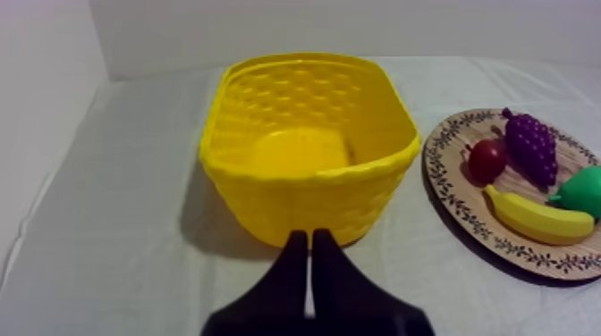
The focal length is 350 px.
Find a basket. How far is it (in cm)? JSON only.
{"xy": [309, 144], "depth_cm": 46.0}
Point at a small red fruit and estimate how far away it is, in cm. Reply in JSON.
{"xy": [486, 163], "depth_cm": 37.3}
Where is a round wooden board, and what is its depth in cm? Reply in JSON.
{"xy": [566, 263], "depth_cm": 28.4}
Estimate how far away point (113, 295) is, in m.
0.292
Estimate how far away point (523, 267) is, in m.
0.287
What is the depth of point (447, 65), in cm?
65.2
